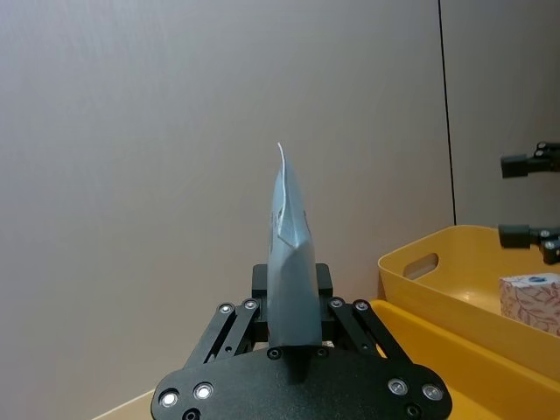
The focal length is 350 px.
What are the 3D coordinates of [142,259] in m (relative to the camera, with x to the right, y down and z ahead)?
(-0.138, 0.048, 0.347)

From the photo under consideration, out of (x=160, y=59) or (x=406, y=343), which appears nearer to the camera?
(x=160, y=59)

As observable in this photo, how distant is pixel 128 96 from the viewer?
32.1 cm

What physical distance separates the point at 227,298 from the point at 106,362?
0.137 metres

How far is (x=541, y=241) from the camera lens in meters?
0.227

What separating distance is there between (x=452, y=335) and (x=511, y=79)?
1.543 ft

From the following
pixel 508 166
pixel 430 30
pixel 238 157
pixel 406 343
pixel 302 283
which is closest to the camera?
pixel 302 283

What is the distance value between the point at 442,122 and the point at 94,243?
0.498 metres

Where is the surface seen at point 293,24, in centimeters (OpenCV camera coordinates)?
(1.7, -21.1, 38.8)

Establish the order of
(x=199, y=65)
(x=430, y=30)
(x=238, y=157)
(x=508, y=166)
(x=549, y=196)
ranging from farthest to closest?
(x=549, y=196) > (x=430, y=30) > (x=238, y=157) > (x=199, y=65) > (x=508, y=166)

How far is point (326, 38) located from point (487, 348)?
0.387m

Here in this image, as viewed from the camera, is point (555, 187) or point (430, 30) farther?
point (555, 187)

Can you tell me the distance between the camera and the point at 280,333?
0.146 meters

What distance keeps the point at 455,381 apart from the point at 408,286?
4.46 inches

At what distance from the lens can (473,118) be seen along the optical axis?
0.557 meters

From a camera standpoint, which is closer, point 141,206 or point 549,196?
point 141,206

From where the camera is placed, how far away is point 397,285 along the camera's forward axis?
17.65 inches

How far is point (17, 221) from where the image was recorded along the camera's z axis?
294 millimetres

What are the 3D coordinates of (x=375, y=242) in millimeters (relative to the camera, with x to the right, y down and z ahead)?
(139, 45, 493)

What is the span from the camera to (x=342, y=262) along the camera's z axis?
46.8cm

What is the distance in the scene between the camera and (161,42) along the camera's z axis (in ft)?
1.074

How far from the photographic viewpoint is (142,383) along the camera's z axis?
0.363 m

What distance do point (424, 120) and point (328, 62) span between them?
0.185m
